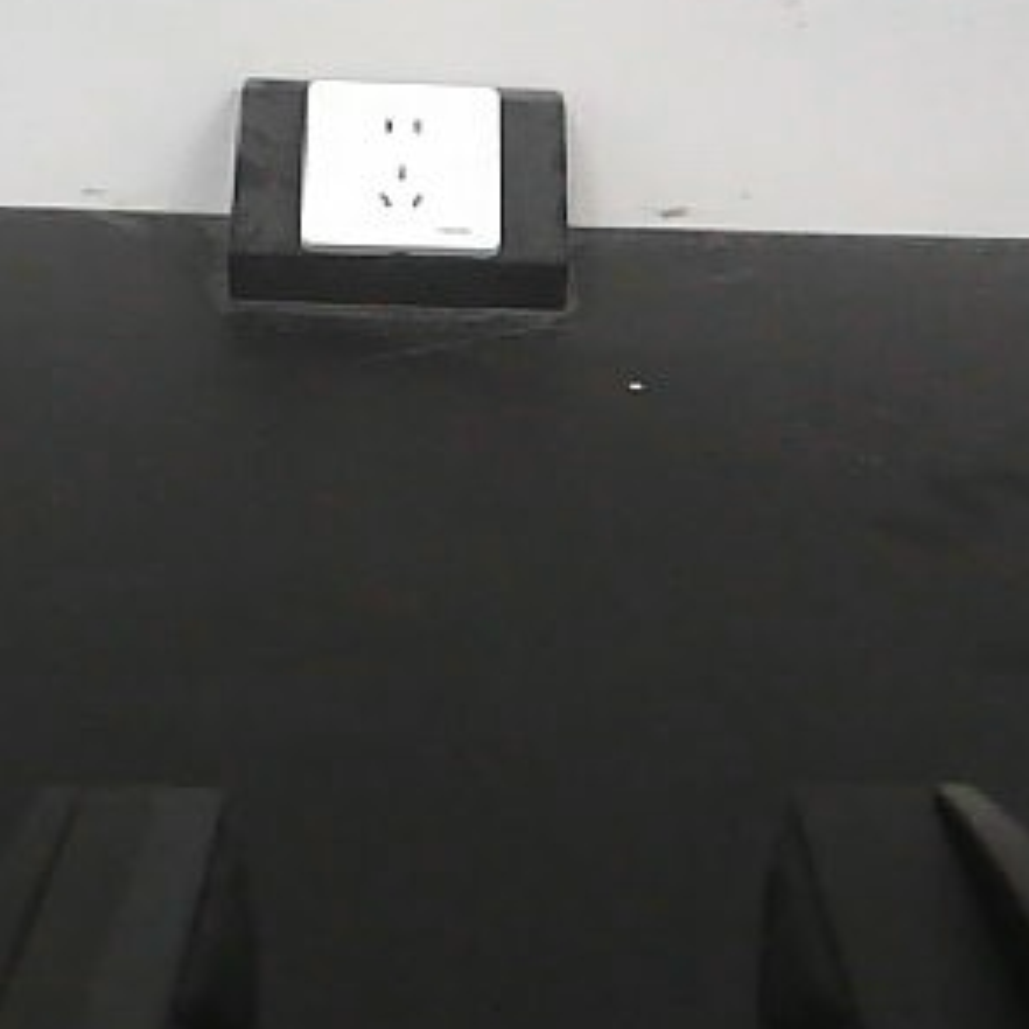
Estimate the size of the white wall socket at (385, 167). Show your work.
Actual span ≈ 8.6 cm
Edges: (302, 165), (498, 171)
Span in the image = √((498 − 302)² + (171 − 165)²) = 196 px
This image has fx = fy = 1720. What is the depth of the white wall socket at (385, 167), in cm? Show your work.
Depth = focal length × actual span ÷ span in the image = 1720 × 8.6 ÷ 196 = 75.5 cm
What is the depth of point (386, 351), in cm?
71.9
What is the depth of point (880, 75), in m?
0.800
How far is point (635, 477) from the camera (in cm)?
64.7
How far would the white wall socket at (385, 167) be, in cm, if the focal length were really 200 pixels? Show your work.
Depth = focal length × actual span ÷ span in the image = 200 × 8.6 ÷ 196 = 8.8 cm
